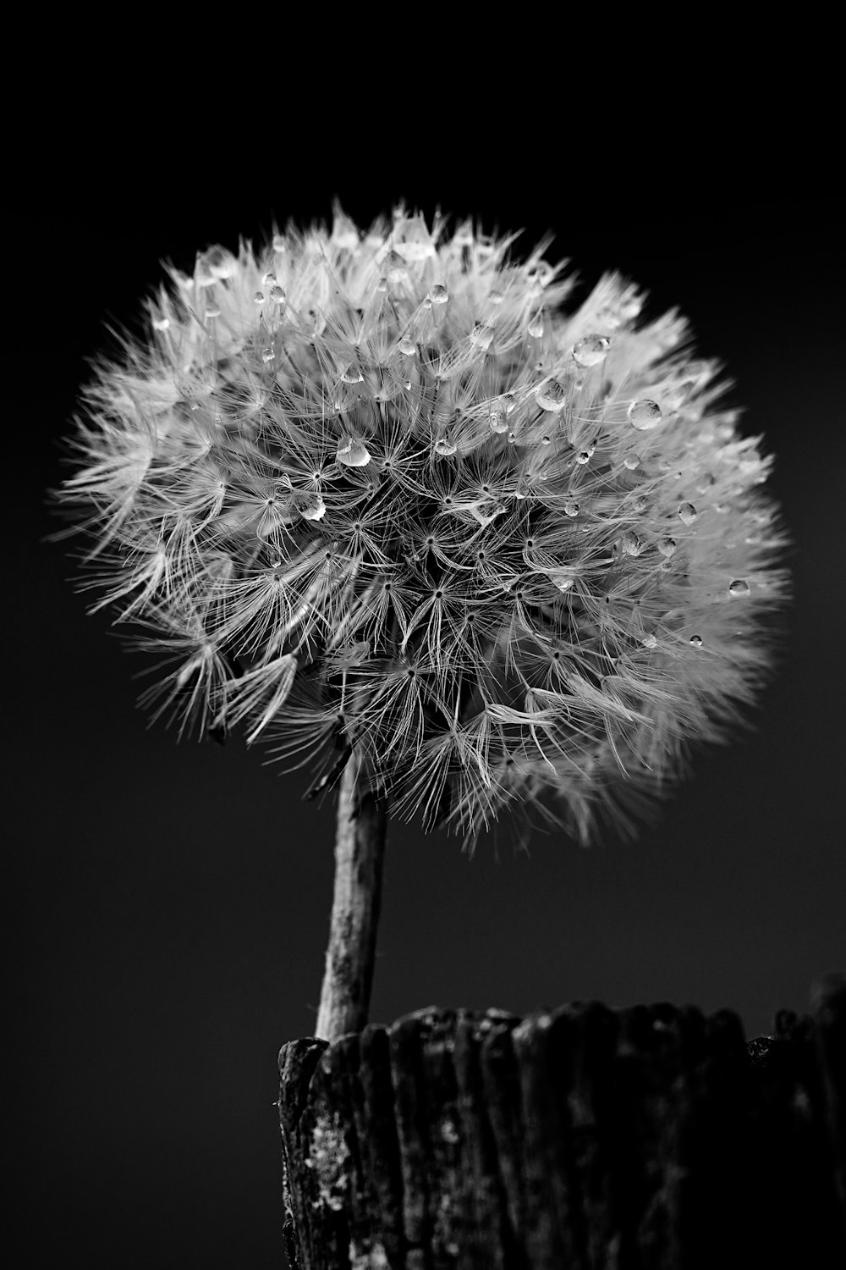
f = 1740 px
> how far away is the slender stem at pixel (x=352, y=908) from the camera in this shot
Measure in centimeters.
10.5
